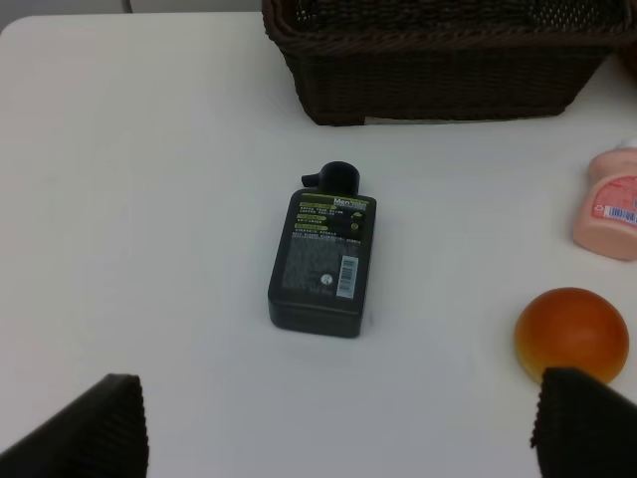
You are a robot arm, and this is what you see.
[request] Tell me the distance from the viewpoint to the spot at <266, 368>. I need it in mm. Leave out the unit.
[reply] 384
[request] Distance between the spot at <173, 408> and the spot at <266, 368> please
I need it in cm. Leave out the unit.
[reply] 6.0
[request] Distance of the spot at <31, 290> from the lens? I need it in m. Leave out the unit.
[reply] 0.415
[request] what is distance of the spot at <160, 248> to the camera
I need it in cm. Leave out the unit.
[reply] 44.0
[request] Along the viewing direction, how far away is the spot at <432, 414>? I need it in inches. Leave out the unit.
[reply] 14.5
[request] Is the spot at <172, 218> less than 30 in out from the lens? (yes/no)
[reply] yes
